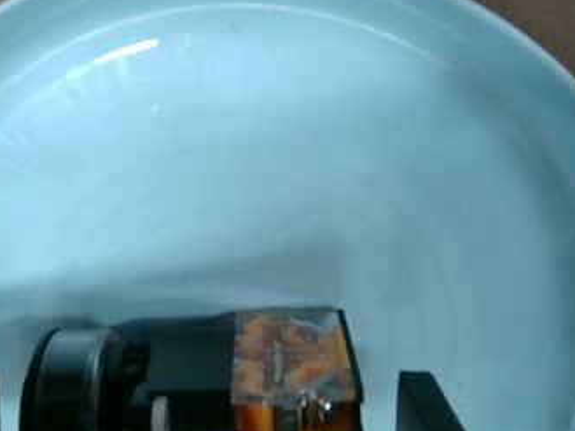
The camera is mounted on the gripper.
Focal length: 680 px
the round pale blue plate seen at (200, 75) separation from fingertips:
8cm.
